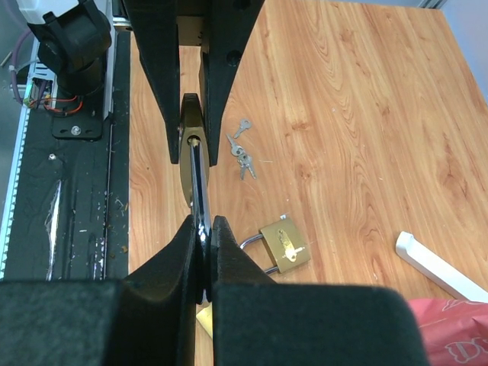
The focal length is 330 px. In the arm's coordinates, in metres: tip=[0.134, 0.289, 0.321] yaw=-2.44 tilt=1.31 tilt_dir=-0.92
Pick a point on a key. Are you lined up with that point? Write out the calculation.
Key: pixel (245, 125)
Where the gripper would land if lowered straight down: (172, 294)
Offset right in the image ≈ 0.102 m
Offset up in the image ≈ 0.268 m
Image right, in the arm's axes = (cos(yaw), sin(yaw)) = (cos(-2.44), sin(-2.44)) = (-0.764, -0.645)
Image up, in the arm's axes = (-sin(yaw), cos(yaw)) = (0.645, -0.764)
Move = offset right × image right + offset up × image up = 0.102 × (-0.764, -0.645) + 0.268 × (0.645, -0.764) = (0.095, -0.271) m
Goal = tip + move = (0.134, 0.289) + (0.095, -0.271) = (0.229, 0.018) m
Length of the move = √(0.095² + (-0.271)²) = 0.287 m
Lined up (within 0.02 m)? 0.287 ≥ 0.02, so no
